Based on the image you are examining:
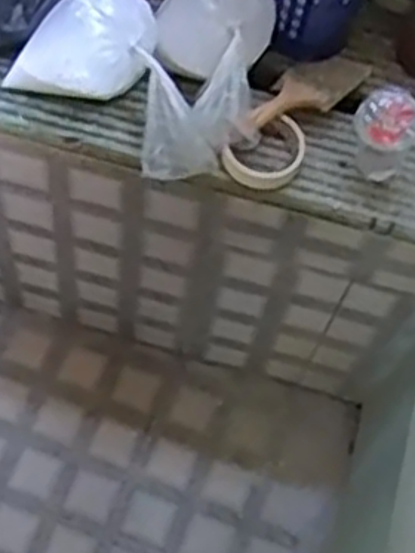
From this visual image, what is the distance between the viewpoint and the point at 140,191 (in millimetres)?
1158

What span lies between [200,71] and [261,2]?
0.336 feet

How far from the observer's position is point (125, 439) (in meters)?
1.50

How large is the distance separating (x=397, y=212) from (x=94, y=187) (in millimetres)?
374

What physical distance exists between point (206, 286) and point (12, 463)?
0.46 meters

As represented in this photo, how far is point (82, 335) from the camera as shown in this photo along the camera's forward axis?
155.4 cm

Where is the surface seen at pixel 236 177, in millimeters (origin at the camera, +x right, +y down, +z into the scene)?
(31, -111, 1085)

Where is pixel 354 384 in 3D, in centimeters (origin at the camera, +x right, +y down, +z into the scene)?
(24.1, 18.0, 151.5)

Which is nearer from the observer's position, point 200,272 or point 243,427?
point 200,272

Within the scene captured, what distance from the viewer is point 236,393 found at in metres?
1.54

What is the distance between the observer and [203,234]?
1.20 meters

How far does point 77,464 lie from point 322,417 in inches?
16.51

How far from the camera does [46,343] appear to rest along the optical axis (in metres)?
1.55

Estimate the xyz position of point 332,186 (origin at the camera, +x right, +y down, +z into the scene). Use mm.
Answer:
(143, -101, 1100)

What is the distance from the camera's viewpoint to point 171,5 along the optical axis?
1.10 m

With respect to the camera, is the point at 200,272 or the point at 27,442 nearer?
the point at 200,272

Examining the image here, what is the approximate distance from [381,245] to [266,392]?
476 millimetres

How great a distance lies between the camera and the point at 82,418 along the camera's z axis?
1499 millimetres

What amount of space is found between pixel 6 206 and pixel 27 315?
0.35 meters

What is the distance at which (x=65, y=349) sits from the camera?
1542 millimetres
